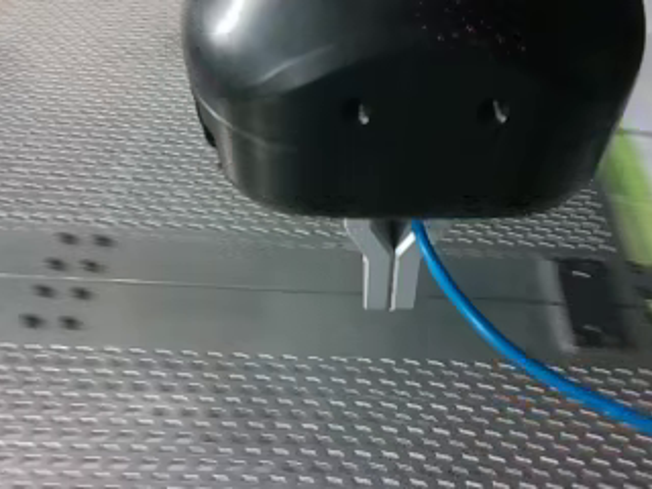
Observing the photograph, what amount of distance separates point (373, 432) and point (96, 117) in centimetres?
46.2

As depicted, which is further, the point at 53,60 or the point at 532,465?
the point at 53,60

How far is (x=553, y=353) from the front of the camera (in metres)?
0.518

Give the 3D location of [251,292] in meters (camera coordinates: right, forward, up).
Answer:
(-0.065, 0.541, -0.042)

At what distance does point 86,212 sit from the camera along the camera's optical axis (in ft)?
1.946

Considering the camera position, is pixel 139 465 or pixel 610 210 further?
pixel 610 210

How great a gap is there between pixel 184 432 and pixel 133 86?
0.443 meters

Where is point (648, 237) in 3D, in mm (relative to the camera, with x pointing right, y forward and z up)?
(325, 615, 7)

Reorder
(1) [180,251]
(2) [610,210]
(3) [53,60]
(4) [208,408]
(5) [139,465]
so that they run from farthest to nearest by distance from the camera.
(3) [53,60] → (2) [610,210] → (1) [180,251] → (4) [208,408] → (5) [139,465]

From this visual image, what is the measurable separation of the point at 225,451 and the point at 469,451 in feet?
0.592

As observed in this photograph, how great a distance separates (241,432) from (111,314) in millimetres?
154

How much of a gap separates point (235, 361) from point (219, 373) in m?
0.016

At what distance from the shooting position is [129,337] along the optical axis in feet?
1.654

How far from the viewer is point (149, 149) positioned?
65.9cm

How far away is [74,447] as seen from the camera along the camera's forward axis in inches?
17.35

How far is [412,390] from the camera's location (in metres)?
0.486

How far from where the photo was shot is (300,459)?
1.453 ft

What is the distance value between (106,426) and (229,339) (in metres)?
0.112

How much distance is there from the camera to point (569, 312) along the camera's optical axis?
543 mm

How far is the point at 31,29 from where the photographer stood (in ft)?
2.625

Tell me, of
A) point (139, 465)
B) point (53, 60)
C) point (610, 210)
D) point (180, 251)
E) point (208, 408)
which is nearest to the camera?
point (139, 465)

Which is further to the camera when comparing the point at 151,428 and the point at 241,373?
the point at 241,373

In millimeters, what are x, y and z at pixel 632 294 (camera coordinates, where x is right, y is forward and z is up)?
(284, 566, -46)
